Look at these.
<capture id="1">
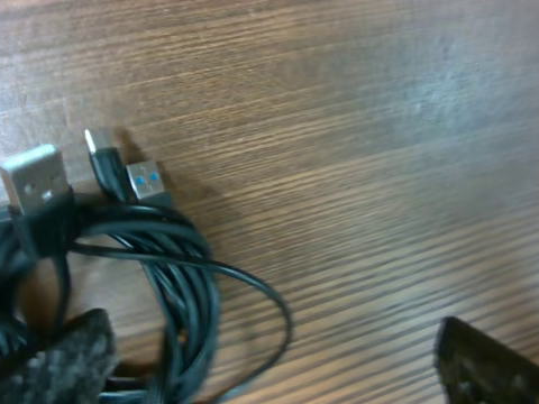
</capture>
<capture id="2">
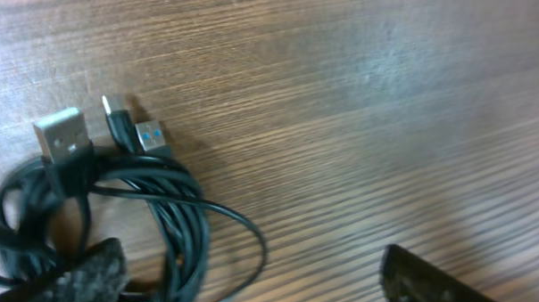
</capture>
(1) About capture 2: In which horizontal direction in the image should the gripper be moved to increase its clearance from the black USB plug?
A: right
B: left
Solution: A: right
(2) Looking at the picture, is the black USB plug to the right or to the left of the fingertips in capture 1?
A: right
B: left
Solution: B: left
